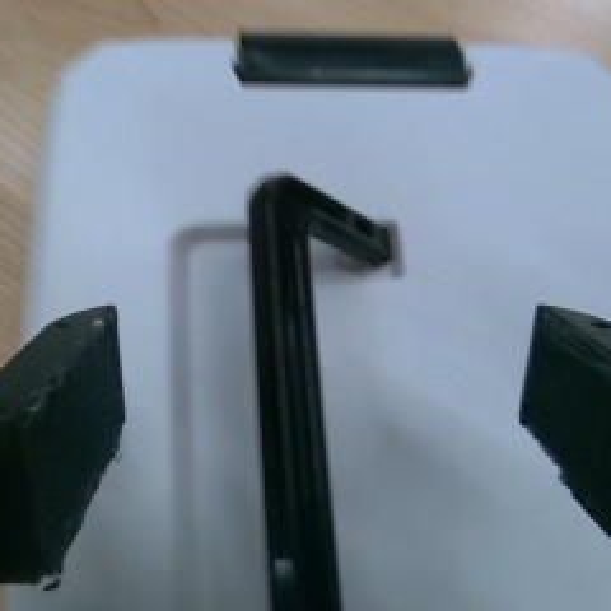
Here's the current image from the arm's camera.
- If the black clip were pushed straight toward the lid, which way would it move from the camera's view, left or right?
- Right
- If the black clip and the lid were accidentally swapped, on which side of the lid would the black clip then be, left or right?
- Right
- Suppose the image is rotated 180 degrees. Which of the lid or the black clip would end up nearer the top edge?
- The lid
